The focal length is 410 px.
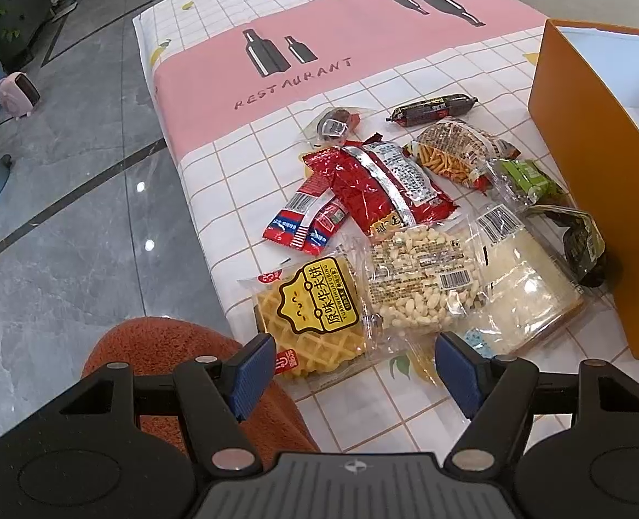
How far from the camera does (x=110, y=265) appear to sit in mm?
931

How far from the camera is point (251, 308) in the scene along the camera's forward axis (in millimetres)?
336

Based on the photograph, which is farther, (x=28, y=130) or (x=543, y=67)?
(x=28, y=130)

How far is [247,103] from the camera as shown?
481 mm

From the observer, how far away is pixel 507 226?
0.29m

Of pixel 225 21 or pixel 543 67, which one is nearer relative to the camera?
pixel 543 67

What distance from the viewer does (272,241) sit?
365 mm

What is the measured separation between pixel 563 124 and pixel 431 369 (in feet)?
0.81

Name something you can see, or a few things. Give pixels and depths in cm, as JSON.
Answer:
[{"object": "dark sausage stick", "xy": [432, 109], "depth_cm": 38.9}, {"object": "white bread pack", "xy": [522, 294], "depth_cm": 26.6}, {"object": "red foil bag", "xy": [385, 185], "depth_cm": 33.1}, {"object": "waffle pack", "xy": [309, 316], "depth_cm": 28.8}, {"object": "peanut bag", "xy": [421, 278], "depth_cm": 26.0}]

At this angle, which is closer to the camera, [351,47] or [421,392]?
[421,392]

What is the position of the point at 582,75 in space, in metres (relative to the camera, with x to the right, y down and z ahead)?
(0.208, -0.147, 0.253)

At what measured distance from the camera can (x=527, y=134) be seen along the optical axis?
371mm

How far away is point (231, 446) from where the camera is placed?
67mm

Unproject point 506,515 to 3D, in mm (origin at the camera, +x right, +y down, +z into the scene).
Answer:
(26, 37, 45)

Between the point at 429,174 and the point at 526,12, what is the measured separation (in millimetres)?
413

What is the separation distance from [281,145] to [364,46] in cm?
21.3

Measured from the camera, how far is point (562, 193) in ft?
1.00

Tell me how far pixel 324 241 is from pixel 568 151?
0.770ft
